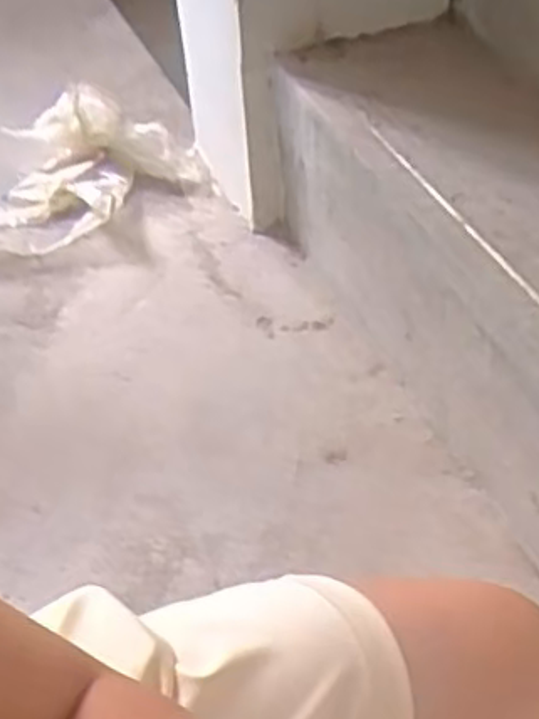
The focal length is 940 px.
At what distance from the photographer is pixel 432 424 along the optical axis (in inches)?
40.83

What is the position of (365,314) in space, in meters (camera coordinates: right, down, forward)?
(0.117, -0.052, 1.168)

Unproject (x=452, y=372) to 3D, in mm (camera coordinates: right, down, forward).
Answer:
(189, 14, 975)

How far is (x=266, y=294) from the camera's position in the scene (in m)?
1.26

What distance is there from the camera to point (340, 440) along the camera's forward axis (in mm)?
1030

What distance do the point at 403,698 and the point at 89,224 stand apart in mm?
1051

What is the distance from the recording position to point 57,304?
50.13 inches

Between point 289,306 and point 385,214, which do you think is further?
point 289,306

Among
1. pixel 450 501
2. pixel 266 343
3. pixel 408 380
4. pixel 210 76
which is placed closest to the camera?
pixel 450 501

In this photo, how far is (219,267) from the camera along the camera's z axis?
1.32m

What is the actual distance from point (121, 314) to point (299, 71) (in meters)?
0.37

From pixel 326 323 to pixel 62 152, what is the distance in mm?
527

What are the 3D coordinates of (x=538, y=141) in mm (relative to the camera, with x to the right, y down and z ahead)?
(280, -223, 1014)

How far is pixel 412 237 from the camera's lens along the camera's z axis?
0.99 meters

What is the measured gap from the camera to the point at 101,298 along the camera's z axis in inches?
50.65

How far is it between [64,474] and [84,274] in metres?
0.38

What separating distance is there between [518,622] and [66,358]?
82.5cm

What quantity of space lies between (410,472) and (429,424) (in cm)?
7.0

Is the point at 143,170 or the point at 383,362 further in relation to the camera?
the point at 143,170

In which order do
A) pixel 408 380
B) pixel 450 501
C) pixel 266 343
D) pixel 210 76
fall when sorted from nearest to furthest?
pixel 450 501 → pixel 408 380 → pixel 266 343 → pixel 210 76

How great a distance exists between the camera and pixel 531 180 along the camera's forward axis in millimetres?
962

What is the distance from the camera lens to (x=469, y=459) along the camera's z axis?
97.9 cm

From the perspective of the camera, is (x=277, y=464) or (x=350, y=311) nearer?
(x=277, y=464)
